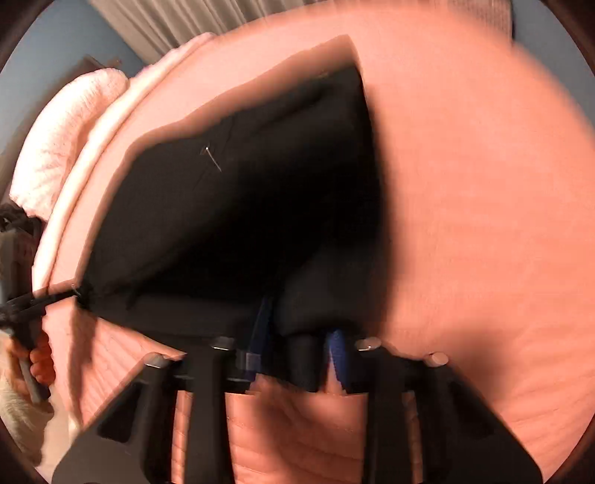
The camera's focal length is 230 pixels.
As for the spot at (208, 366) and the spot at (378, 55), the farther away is the spot at (378, 55).
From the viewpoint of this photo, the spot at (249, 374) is 7cm away.
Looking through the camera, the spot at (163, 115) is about 30cm away.
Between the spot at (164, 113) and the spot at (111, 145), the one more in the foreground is the spot at (164, 113).
